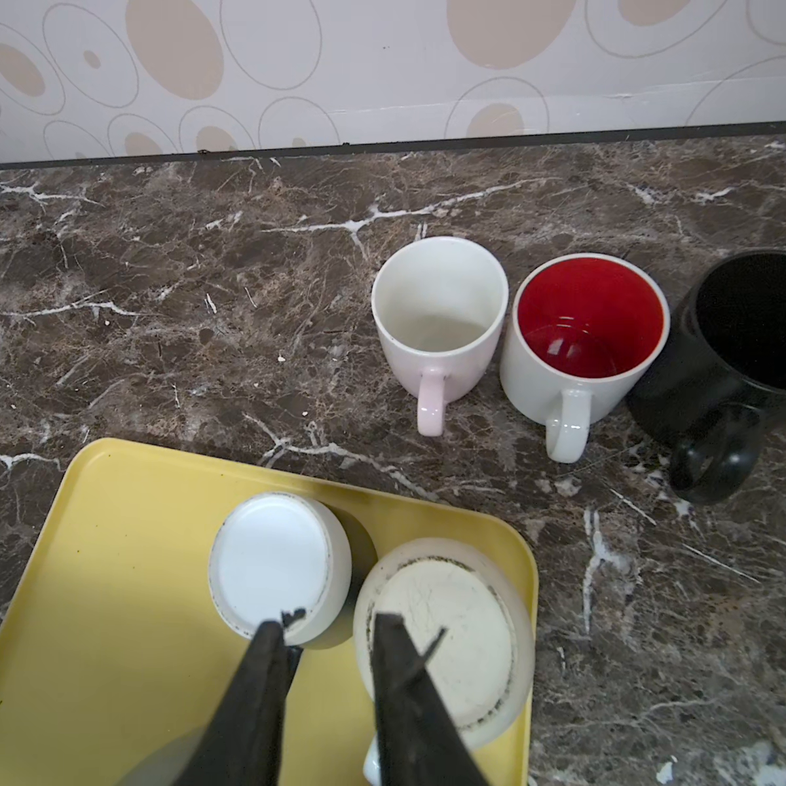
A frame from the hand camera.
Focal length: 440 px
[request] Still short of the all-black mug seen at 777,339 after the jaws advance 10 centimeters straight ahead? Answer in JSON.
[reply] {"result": true}
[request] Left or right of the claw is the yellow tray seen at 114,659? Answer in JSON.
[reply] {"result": "left"}
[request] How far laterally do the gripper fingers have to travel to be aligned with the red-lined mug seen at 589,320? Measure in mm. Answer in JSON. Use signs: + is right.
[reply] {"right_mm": 190}
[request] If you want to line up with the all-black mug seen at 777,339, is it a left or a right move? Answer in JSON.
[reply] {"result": "right"}
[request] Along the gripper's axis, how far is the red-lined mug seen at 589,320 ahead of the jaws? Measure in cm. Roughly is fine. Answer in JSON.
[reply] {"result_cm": 24}
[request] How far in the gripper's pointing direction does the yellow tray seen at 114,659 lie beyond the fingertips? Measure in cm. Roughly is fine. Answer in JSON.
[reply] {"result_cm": 15}
